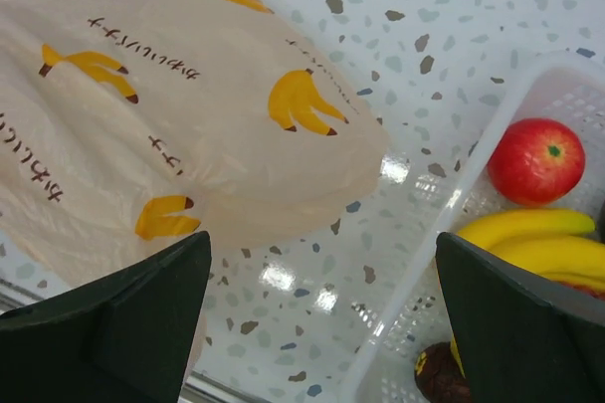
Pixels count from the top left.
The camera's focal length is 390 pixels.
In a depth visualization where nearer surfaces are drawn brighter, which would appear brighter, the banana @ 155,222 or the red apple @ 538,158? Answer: The banana
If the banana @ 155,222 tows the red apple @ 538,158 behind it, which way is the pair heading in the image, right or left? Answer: Left
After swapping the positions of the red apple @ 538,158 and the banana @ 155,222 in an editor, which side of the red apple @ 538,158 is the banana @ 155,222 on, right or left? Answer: Right
